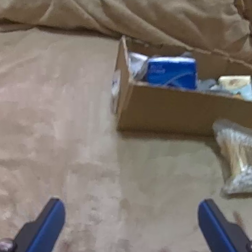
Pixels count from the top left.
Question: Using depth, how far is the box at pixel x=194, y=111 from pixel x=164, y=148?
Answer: 5.3 cm

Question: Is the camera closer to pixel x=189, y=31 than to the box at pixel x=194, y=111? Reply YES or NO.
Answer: NO

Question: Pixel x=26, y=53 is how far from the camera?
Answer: 35.9 cm

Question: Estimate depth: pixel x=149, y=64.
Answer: 23.1 cm

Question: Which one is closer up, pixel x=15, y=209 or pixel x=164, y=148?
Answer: Pixel x=15, y=209

